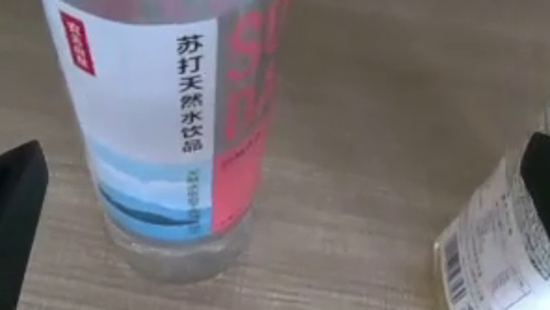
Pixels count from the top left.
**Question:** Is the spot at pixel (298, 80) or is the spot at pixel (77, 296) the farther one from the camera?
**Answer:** Probably the spot at pixel (298, 80).

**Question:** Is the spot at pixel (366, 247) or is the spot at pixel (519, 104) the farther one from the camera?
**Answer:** Probably the spot at pixel (519, 104).

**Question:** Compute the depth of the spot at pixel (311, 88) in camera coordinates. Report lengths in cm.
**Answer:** 28 centimetres or so.

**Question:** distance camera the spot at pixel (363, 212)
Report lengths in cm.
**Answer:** About 25 centimetres.

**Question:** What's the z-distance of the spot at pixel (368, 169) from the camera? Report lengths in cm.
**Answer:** Looks like 26 centimetres.

